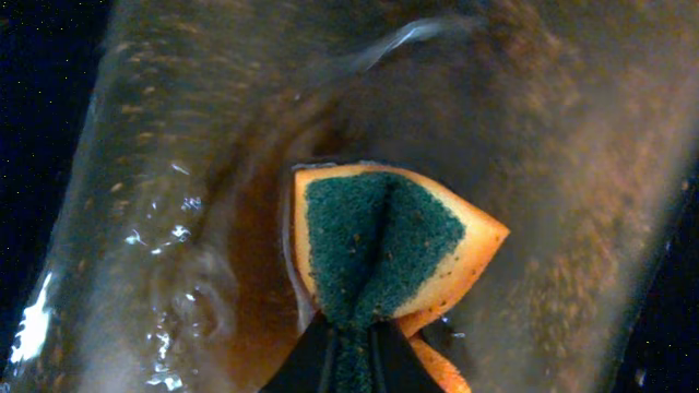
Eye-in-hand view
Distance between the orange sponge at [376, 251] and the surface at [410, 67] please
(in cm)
About 5.6 centimetres.
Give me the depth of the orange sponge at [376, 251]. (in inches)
About 3.2 inches.
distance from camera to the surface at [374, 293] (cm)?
About 7.8 centimetres.
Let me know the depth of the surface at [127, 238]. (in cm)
About 9.9 centimetres.
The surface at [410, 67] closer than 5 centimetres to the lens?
Nope.
